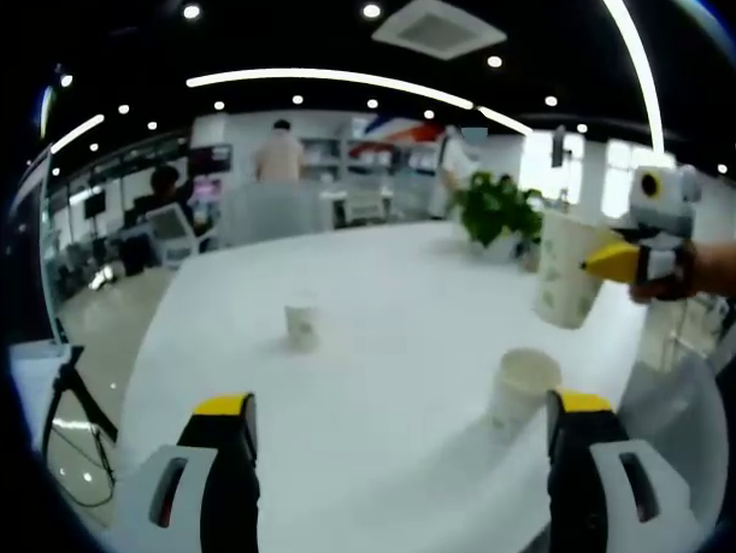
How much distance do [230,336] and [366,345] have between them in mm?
265

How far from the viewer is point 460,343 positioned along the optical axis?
415 millimetres

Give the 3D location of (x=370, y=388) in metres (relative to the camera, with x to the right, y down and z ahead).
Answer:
(0.001, 0.154, 0.332)

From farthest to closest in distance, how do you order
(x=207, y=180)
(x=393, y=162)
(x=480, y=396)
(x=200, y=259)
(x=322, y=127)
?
(x=393, y=162) > (x=322, y=127) > (x=207, y=180) > (x=200, y=259) > (x=480, y=396)

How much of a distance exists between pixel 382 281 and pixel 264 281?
1.074ft

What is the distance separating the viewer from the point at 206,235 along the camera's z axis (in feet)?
5.65

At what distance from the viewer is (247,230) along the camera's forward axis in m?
1.04

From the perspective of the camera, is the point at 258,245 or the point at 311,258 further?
the point at 258,245

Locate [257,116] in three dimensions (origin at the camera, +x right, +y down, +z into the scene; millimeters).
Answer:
(-2265, -3140, 4005)

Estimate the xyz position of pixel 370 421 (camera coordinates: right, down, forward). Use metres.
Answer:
(-0.001, 0.176, 0.279)

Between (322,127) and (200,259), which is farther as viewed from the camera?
(322,127)

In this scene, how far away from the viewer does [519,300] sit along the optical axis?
55.6 centimetres

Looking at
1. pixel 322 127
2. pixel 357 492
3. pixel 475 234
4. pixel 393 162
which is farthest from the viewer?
pixel 393 162

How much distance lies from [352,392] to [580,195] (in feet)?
19.86

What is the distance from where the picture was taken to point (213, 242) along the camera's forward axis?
179.8 cm

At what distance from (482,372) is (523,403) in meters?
0.16

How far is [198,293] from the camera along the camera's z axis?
0.61m

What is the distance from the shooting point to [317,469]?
0.705ft

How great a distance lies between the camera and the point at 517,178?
17.387 feet

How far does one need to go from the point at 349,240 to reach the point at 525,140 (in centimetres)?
624.7

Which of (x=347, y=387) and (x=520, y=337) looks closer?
(x=347, y=387)

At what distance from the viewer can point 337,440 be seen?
9.93 inches

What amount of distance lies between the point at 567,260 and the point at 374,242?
2.936ft
